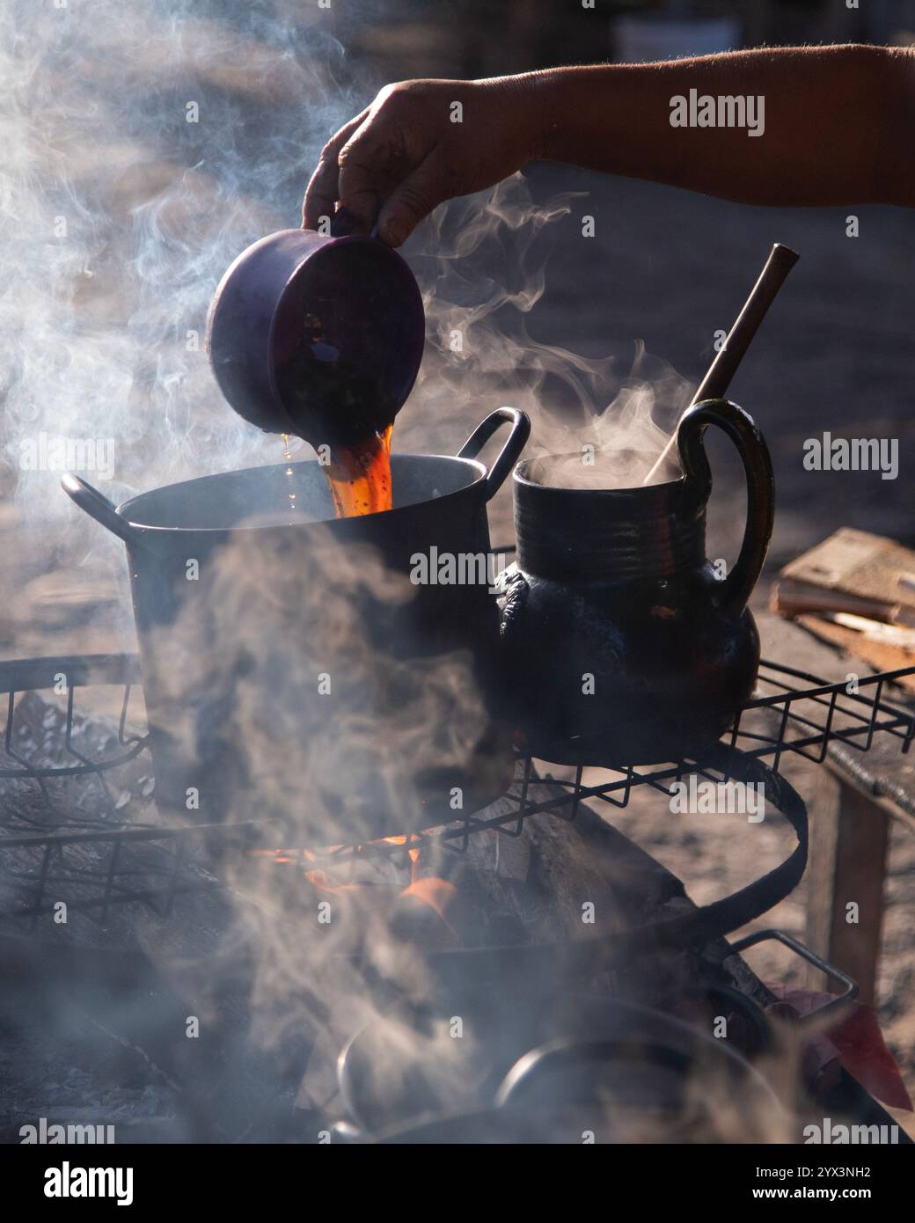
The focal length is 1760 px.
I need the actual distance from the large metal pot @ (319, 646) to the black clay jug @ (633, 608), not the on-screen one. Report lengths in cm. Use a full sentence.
The vector from the large metal pot @ (319, 646) to the black clay jug @ (633, 608) has a length of 20.9 cm.
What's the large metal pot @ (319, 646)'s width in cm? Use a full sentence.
The true width of the large metal pot @ (319, 646) is 31.1 cm.
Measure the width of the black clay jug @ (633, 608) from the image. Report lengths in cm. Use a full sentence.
The span of the black clay jug @ (633, 608) from edge to edge is 16.8 cm.
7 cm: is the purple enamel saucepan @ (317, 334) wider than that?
yes
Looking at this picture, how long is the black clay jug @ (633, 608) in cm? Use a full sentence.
Measured end to end, the black clay jug @ (633, 608) is approximately 24.7 cm.
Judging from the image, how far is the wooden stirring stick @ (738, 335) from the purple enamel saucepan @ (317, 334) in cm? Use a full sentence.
The wooden stirring stick @ (738, 335) and the purple enamel saucepan @ (317, 334) sit about 27.8 cm from each other.
